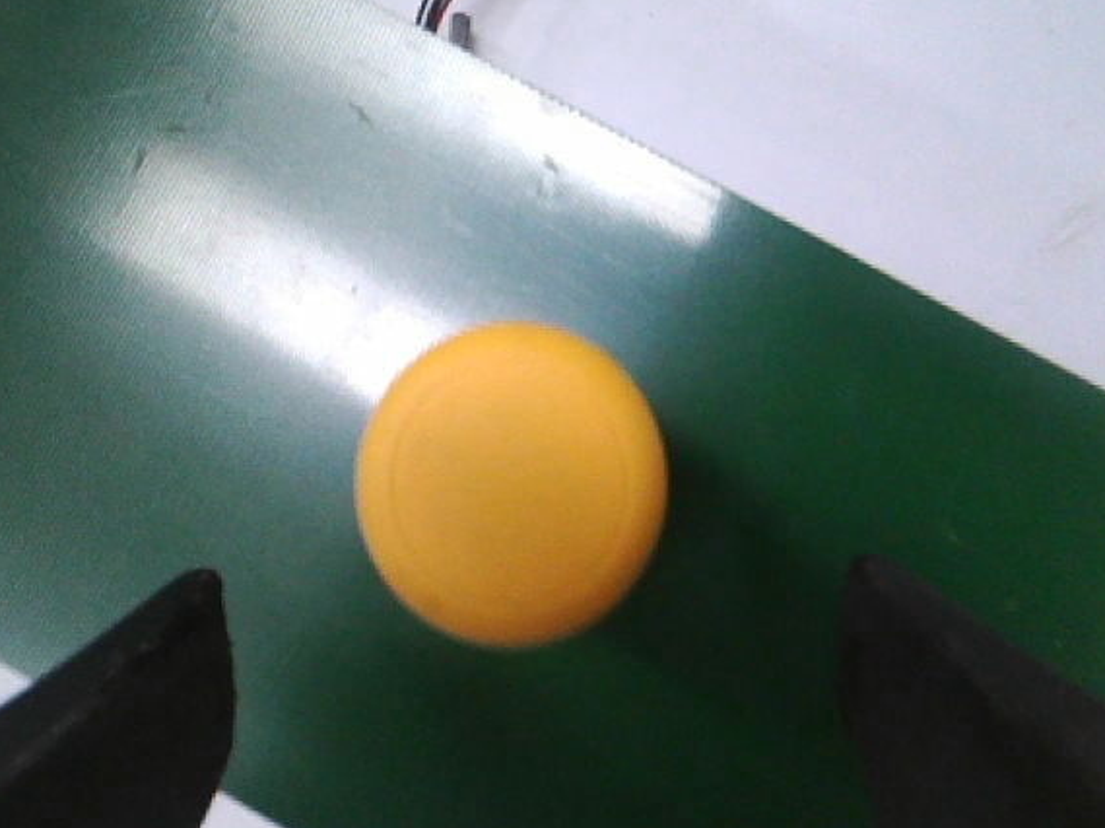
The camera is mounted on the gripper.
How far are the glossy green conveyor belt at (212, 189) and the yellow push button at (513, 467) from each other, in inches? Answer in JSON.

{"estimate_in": 4.4}

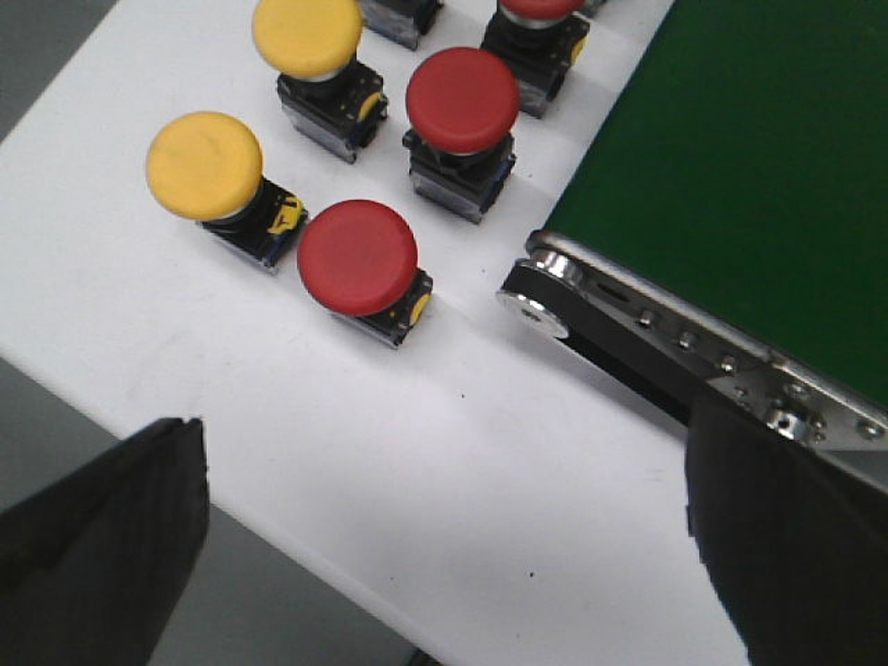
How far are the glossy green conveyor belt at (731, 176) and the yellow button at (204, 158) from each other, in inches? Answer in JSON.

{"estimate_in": 6.8}

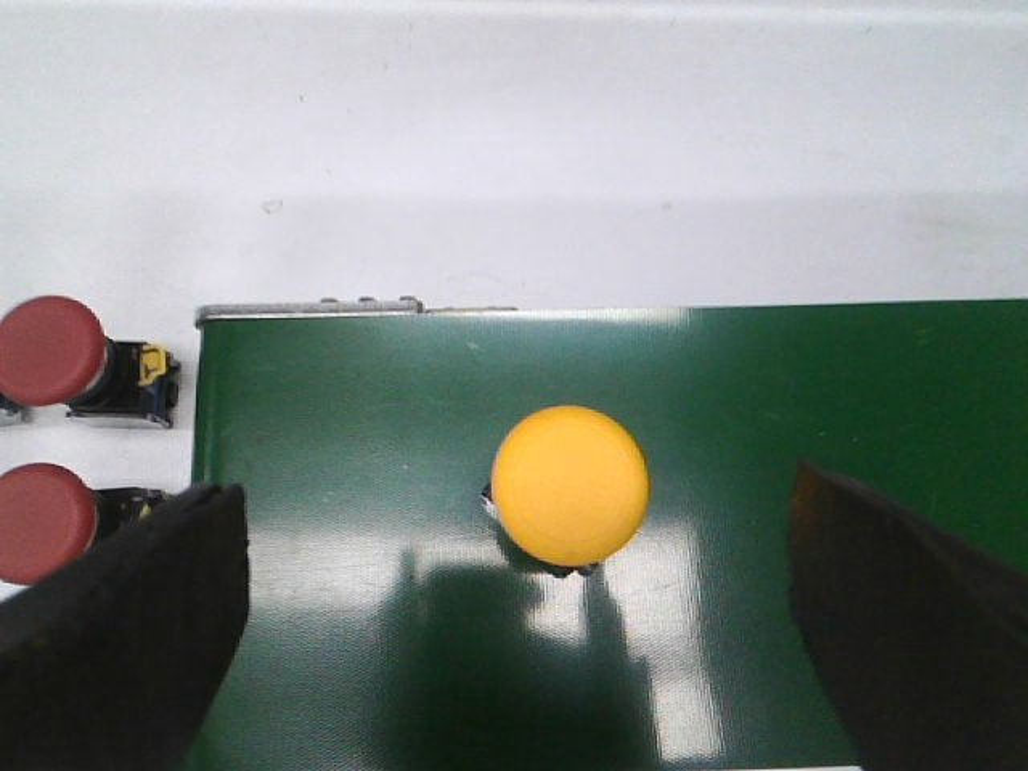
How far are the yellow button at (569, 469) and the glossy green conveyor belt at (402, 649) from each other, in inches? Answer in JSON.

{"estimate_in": 4.6}

